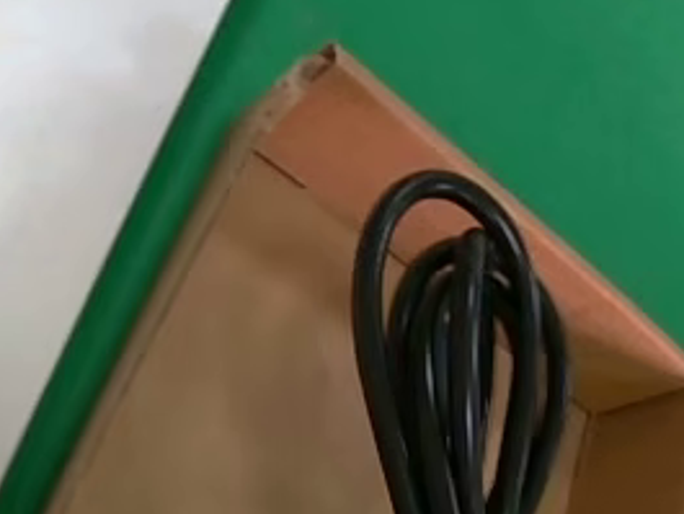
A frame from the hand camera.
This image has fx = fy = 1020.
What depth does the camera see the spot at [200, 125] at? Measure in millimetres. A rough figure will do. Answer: I'd estimate 308mm.
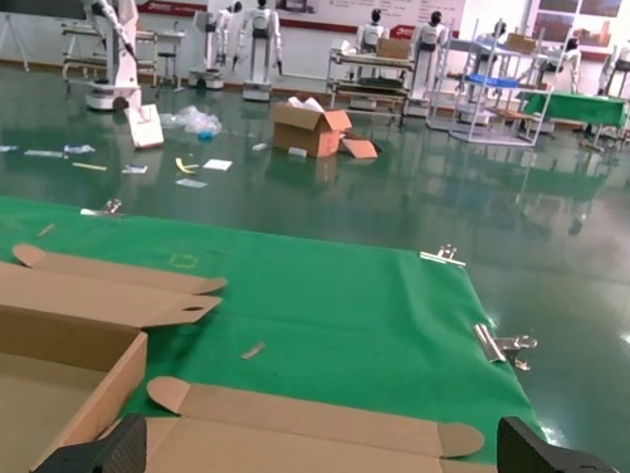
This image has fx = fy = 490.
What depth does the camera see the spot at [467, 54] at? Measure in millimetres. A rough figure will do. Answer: I'd estimate 5987mm.
